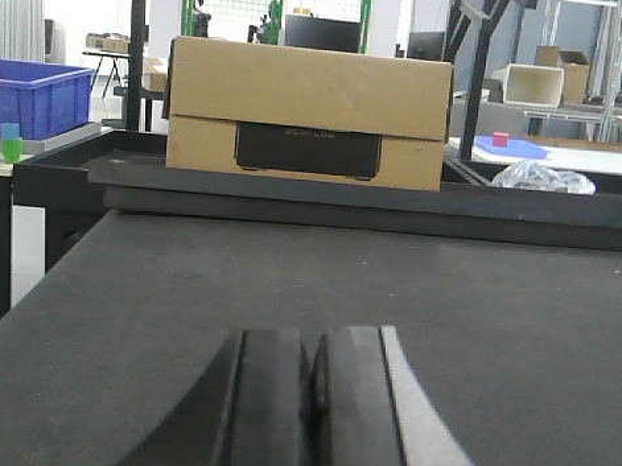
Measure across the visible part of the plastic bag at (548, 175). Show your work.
Real span ≈ 24.9 cm
Opposite edges: (500, 172), (588, 179)
Span in the image = √((588 - 500)² + (179 - 172)²) = 88 px
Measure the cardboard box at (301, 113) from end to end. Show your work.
Real span ≈ 45.4 cm
Opposite edges: (172, 101), (445, 128)
Span in the image = √((445 - 172)² + (128 - 101)²) = 274 px
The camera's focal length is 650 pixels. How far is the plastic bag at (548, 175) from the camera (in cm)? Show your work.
Distance = focal length × real span / span in the image = 650 × 24.9 / 88 = 183.9 cm
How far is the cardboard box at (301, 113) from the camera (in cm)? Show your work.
Distance = focal length × real span / span in the image = 650 × 45.4 / 274 = 107.7 cm
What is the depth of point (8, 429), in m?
0.492
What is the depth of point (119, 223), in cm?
103.0
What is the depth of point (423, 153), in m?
1.101
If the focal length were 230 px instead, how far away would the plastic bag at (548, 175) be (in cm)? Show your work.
Distance = focal length × real span / span in the image = 230 × 24.9 / 88 = 65.1 cm
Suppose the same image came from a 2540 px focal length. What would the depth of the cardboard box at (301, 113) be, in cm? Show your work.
Distance = focal length × real span / span in the image = 2540 × 45.4 / 274 = 420.9 cm
